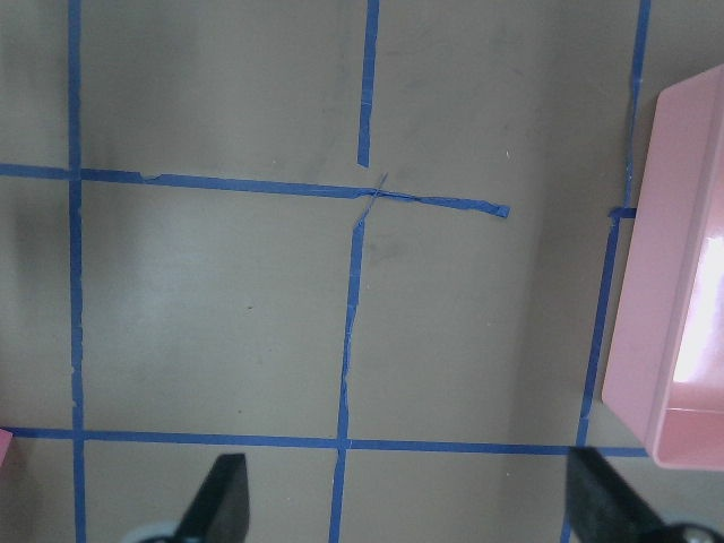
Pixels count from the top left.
Query: What is the direct line distance between the spot at (523, 325) and the spot at (586, 399)? Measure in centimeters. Number only.
Result: 10.3
Query: what depth is the spot at (586, 399) at
Measure in centimeters. Number only.
Result: 51.3
Query: Quick one: depth of the spot at (97, 307)? Measure in centimeters. Number only.
Result: 46.3
Query: Find the real distance, not the image one, between the spot at (97, 307) and the spot at (678, 91). Measure in centimeters. Number only.
Result: 52.9
